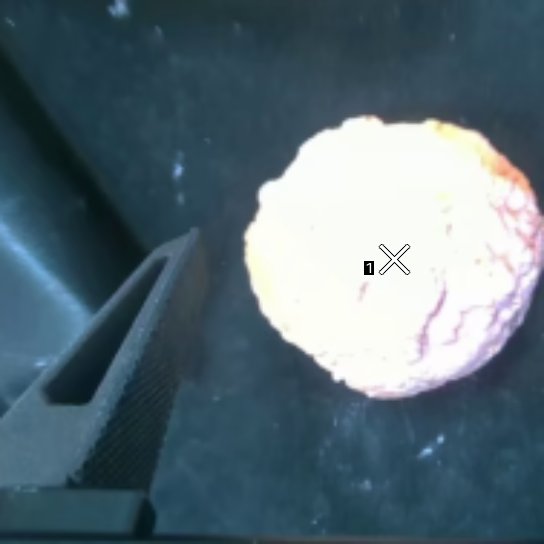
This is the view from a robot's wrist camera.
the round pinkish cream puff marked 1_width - 2.8 in.
